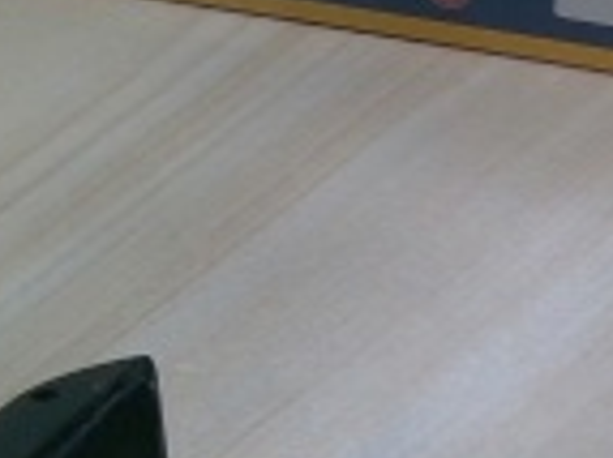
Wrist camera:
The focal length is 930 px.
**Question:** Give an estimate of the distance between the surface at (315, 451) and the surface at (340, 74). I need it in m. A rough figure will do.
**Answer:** Just about 0.07 m.

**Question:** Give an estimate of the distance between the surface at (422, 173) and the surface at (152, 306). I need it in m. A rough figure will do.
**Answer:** Just about 0.05 m.

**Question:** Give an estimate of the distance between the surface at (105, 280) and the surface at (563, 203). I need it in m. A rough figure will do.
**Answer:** Just about 0.07 m.

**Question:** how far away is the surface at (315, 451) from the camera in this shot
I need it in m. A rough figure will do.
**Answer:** Maybe 0.13 m.

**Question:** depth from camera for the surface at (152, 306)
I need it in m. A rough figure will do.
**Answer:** About 0.15 m from the camera.

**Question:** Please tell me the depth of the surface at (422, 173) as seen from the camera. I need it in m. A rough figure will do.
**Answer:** Depth: 0.15 m.

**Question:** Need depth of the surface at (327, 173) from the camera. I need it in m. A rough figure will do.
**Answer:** Its depth is about 0.16 m.

